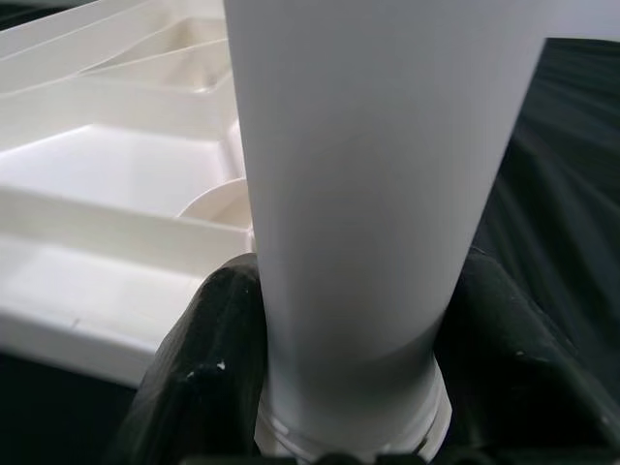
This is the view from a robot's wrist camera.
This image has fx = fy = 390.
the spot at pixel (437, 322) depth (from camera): 6.5 cm
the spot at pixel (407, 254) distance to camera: 5.4 cm
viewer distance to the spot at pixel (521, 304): 6.0 cm
